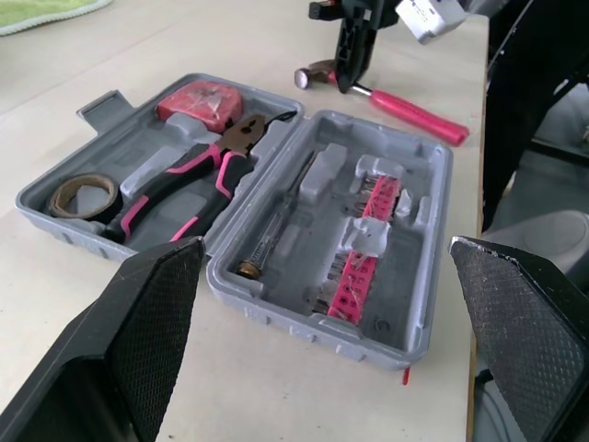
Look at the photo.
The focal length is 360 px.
What distance is pixel <369, 32> from the camera at (centimetres)?
34 centimeters from the camera.
So how far away from us is pixel <48, 291> in this picture (centimetres)?
Somewhere near 19 centimeters.
How far does the camera sit from pixel <476, 140> (centimetres)?
Looks like 35 centimeters.
Please determine how far apart pixel <63, 80> and pixel <395, 188> are. (Unit: centimetres)
approx 33 centimeters
how far away is pixel <378, 348> from the camera in this shot
(Unit: centimetres)
It's 17 centimeters away.
Which is closest to the camera between pixel <306, 386> and pixel <395, 188>?
That's pixel <306, 386>.
